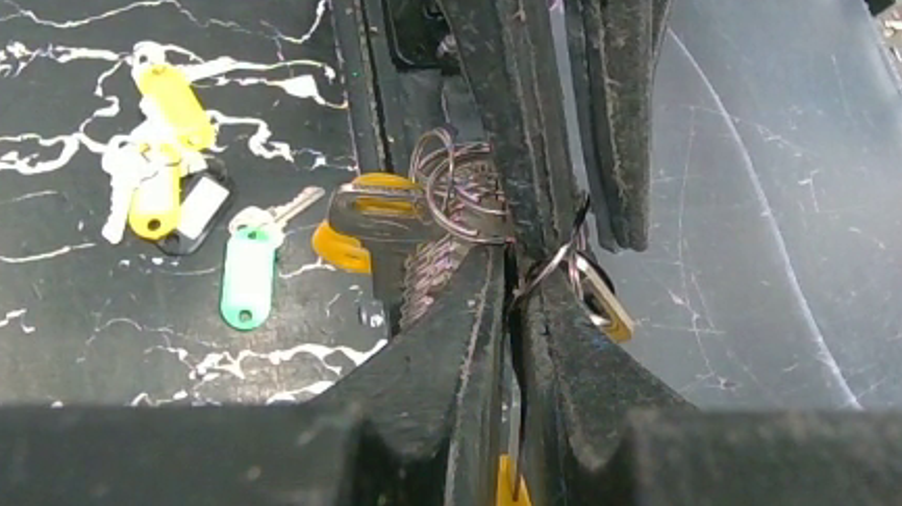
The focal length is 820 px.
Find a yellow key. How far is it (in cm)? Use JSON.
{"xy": [163, 82], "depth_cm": 40.6}
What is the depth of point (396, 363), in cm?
9.2
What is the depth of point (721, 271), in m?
0.535
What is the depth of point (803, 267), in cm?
57.4
